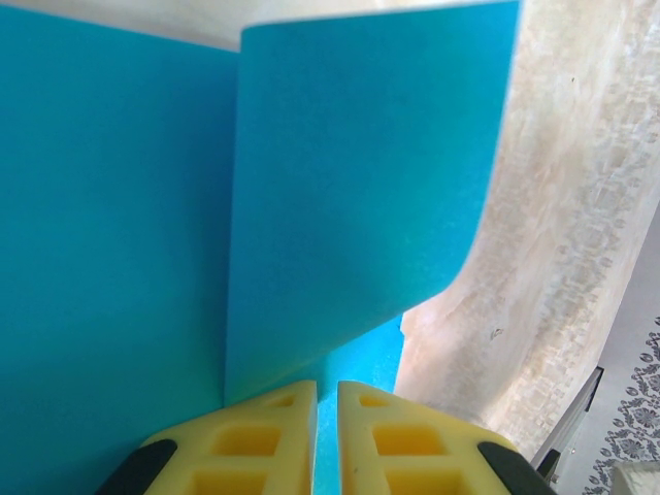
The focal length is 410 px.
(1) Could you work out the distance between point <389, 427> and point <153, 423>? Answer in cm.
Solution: 3.9
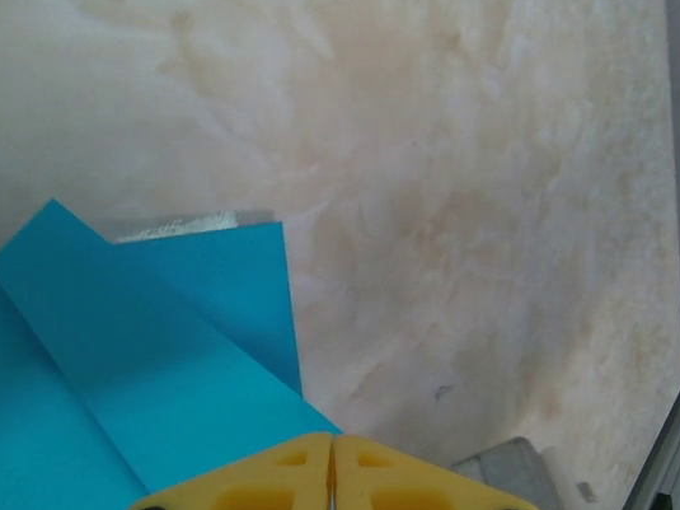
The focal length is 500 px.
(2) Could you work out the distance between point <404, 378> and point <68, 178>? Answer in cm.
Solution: 14.0
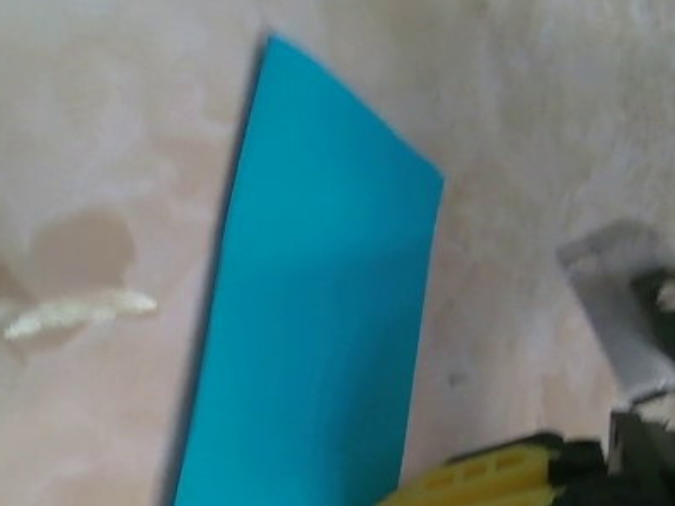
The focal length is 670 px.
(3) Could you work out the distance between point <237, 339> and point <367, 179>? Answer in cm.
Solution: 7.7
